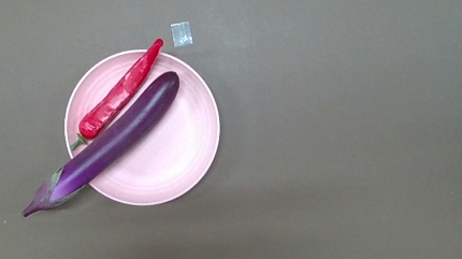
Whats the length of the eggplant
A. 23.5 cm B. 66.0 cm C. 110.5 cm D. 39.4 cm

A

Find the true width of the eggplant.
A. 3.5 cm B. 1.3 cm C. 2.1 cm D. 5.7 cm

A

Distance, the eggplant at (141, 117) to the pink plate at (170, 160)?
A. 7.8 cm B. 4.3 cm

A

